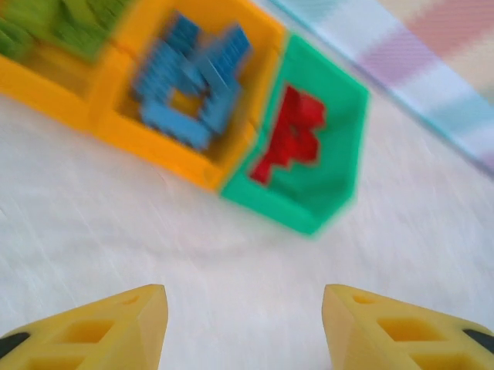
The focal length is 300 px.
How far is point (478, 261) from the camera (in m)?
0.524
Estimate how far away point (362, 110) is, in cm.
34.1
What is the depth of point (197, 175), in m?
0.280
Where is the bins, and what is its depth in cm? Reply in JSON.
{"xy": [166, 149], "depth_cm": 26.4}
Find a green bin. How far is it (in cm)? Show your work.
Location: (309, 201)
Edge pixels: (275, 220), (339, 69)
Apparent size = √((339 - 275)² + (220 - 69)²) = 164 px
Actual size ≈ 18.3 cm
Depth = focal length · actual size / apparent size = 300 · 18.3 / 164 = 33.5 cm
